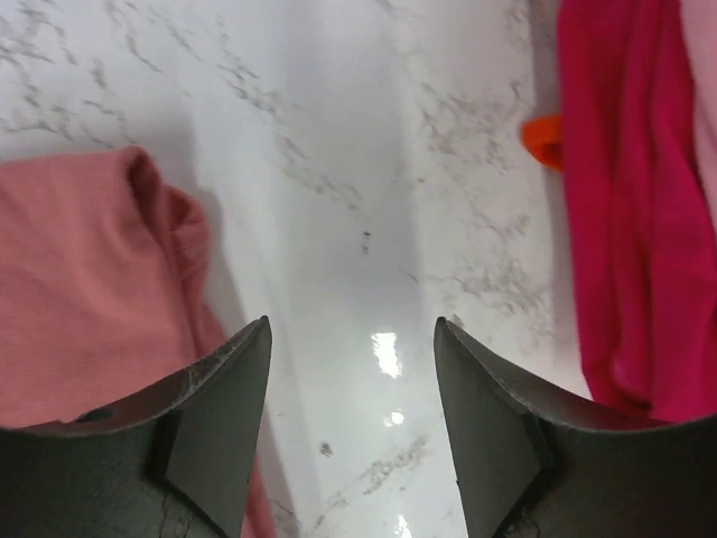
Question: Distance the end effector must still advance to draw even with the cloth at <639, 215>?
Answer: 30mm

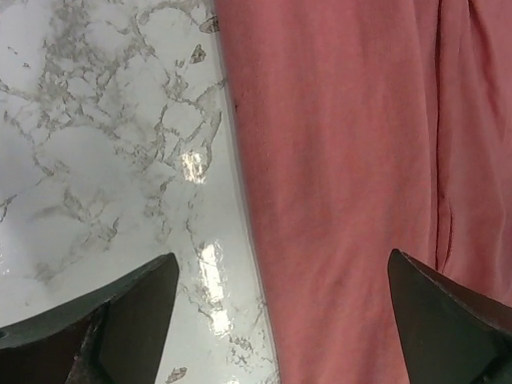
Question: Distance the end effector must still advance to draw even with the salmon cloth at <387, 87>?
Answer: 113mm

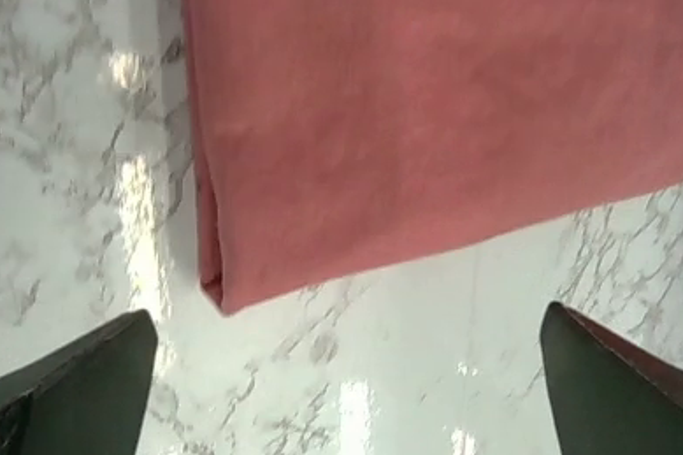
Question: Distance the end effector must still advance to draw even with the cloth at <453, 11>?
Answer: 123mm

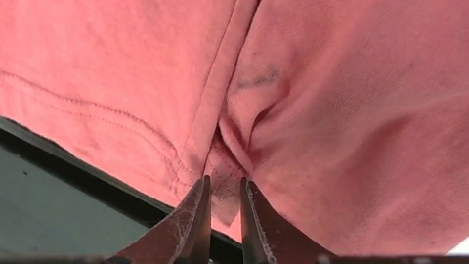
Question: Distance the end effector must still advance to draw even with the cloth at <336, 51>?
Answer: 21mm

